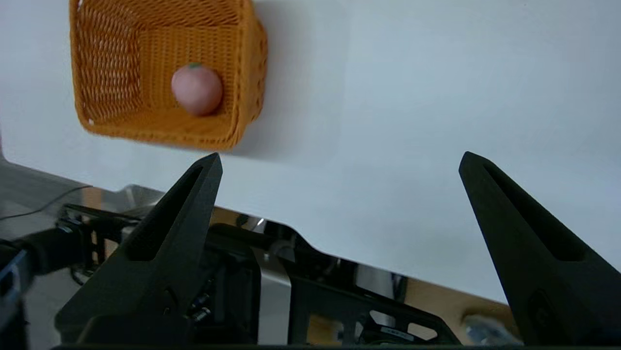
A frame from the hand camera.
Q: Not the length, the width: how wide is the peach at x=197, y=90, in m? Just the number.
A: 0.068
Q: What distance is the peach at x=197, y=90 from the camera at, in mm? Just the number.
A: 421
